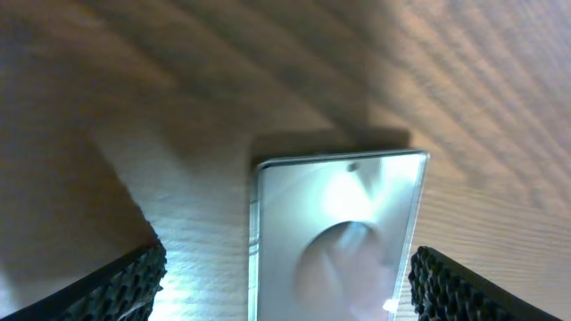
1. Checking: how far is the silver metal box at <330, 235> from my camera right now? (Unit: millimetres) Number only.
117
